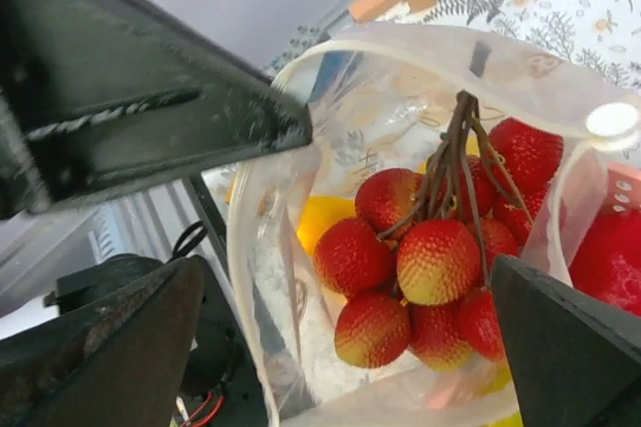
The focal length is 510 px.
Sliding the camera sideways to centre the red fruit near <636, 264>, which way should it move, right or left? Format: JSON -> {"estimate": "right"}
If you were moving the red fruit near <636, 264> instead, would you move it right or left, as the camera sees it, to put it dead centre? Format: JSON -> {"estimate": "left"}
